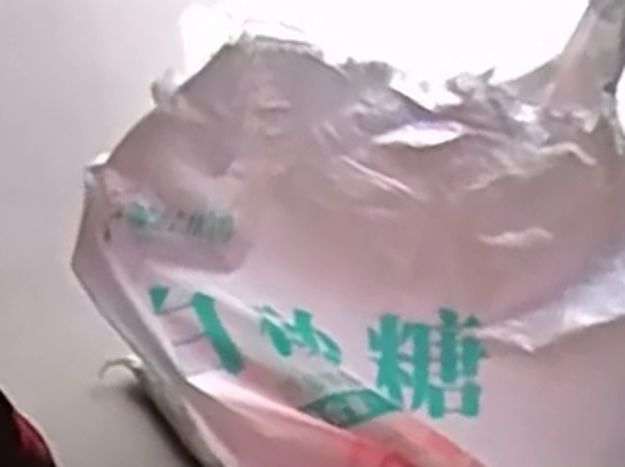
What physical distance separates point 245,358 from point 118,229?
0.135 meters

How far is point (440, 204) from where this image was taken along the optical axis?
34.55 inches

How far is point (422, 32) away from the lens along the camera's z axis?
1987 millimetres

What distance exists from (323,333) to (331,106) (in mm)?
154

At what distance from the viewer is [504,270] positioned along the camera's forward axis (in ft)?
2.881

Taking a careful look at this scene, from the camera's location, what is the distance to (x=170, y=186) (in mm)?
945

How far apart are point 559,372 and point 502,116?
0.180 meters

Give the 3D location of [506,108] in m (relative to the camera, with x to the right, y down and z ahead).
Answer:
(0.134, -0.086, 0.905)

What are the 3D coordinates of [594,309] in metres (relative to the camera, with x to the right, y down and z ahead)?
(0.188, 0.051, 0.870)

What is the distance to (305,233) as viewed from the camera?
0.864m

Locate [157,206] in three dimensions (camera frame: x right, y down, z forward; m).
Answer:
(-0.114, -0.020, 0.949)

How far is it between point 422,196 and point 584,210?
113 millimetres

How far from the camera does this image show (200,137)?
0.920 m

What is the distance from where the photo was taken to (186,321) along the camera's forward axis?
92.7 cm

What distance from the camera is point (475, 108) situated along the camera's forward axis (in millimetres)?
912

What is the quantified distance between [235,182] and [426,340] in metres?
0.168

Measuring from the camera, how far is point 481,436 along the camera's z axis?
898mm

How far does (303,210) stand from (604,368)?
0.746 ft
